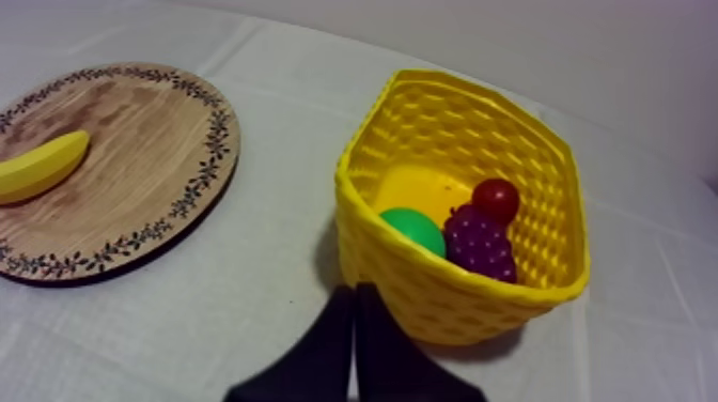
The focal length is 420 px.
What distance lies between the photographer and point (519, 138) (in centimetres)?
36.9

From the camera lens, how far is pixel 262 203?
339 mm

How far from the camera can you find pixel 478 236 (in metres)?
0.312

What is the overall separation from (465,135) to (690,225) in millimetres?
433

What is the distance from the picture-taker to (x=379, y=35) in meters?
0.588

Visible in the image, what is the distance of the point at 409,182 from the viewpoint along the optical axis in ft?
1.305

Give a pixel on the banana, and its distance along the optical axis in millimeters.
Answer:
[41,165], 265 millimeters

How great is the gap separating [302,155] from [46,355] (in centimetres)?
28.4

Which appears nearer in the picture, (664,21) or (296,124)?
(296,124)

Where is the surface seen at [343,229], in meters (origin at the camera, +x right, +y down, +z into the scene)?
(-0.016, 0.016, 0.252)

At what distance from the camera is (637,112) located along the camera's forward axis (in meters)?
0.592

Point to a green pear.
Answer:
(414,230)

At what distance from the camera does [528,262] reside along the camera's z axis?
1.060ft

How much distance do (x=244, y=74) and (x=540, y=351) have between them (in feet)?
1.412

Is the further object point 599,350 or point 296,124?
point 296,124

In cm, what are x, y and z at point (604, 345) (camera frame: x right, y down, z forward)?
(21.3, 13.0, 31.9)

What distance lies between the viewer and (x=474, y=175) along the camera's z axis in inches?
16.06

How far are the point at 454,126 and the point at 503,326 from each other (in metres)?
0.205

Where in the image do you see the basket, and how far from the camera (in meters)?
(427, 293), 0.228 meters
